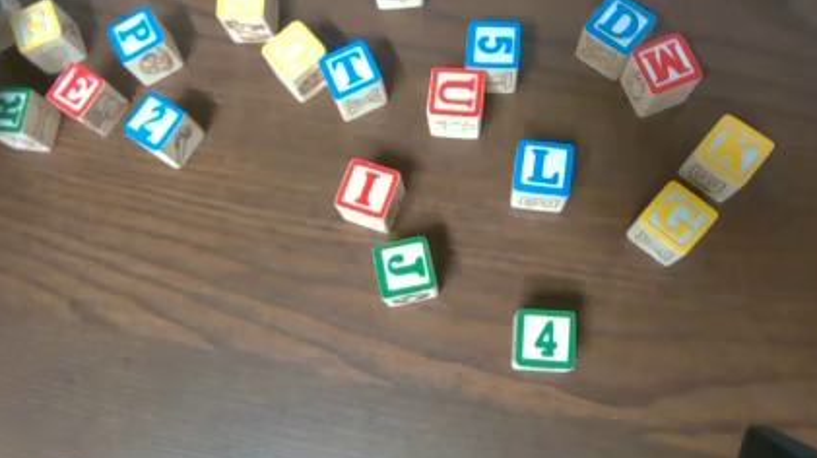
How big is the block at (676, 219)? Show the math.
Real size ≈ 3.8 cm
Edges: (649, 252), (696, 196)
Size in pixels = √((696 − 649)² + (252 − 196)²) = 73 px
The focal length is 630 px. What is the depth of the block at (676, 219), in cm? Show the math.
Depth = focal length × real size / size in pixels = 630 × 3.8 / 73 = 32.8 cm
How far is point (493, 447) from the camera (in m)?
0.344
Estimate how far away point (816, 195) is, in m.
0.351
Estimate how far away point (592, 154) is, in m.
0.370
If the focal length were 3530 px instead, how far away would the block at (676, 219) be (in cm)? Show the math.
Depth = focal length × real size / size in pixels = 3530 × 3.8 / 73 = 183.8 cm
